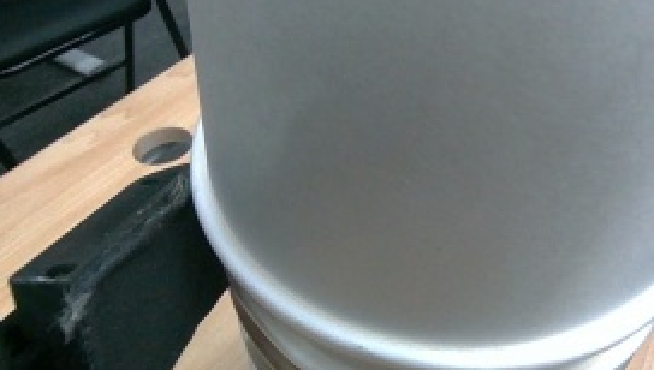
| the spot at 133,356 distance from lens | 7.6 centimeters. |
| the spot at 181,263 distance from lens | 8.4 centimeters. |
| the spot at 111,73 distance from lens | 164.6 centimeters. |
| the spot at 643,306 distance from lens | 5.8 centimeters. |
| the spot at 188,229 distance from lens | 8.5 centimeters. |
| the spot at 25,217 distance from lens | 42.4 centimeters. |
